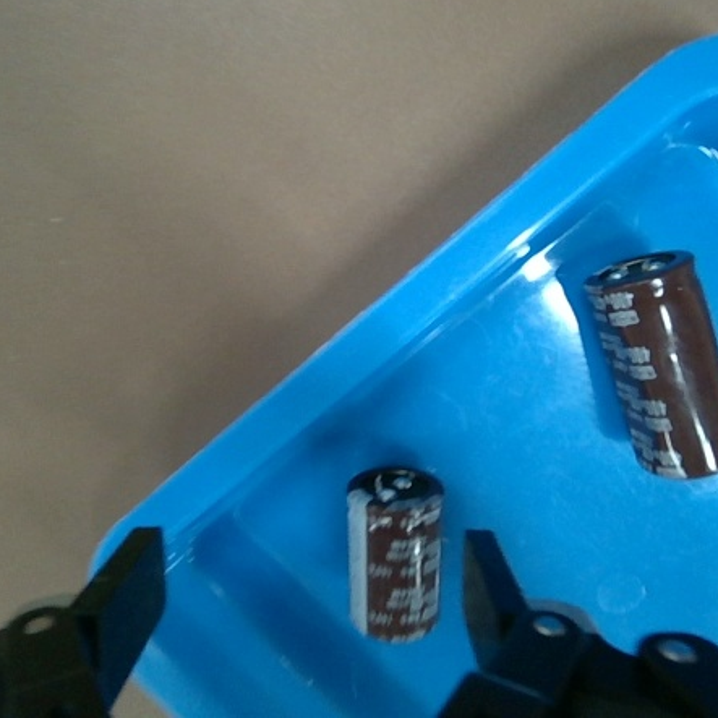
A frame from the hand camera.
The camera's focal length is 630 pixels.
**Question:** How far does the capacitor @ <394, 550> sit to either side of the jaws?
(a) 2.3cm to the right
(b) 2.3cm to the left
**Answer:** (a) 2.3cm to the right

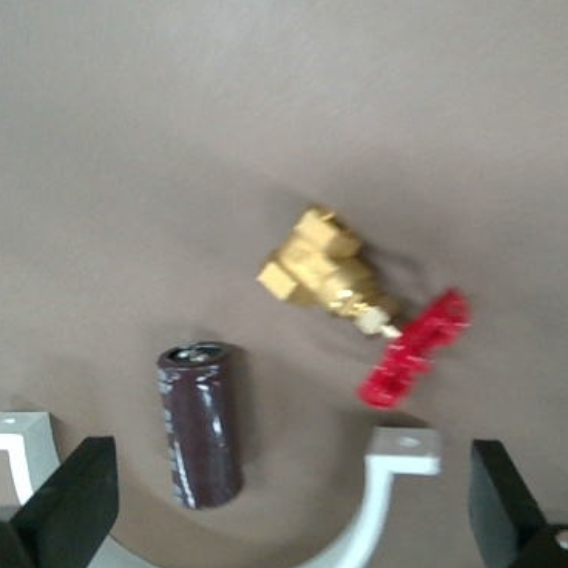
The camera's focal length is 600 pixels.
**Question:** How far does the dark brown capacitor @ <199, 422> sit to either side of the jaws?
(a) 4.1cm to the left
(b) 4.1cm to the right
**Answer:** (a) 4.1cm to the left

